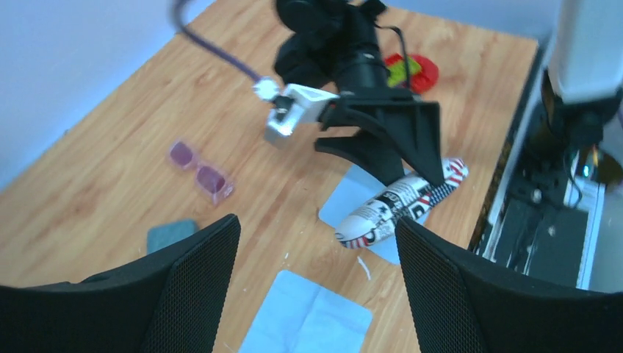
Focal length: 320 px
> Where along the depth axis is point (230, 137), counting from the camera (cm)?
55.0
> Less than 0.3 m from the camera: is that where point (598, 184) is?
No
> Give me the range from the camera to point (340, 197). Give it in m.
0.476
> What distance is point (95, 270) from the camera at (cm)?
45.1
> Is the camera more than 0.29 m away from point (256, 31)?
Yes
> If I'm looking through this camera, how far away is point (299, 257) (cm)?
43.7
